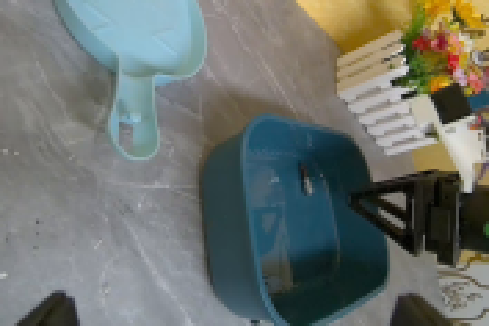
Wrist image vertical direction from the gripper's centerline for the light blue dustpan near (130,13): Up
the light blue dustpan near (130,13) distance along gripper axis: 24.9 centimeters
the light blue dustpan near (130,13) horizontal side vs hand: Left
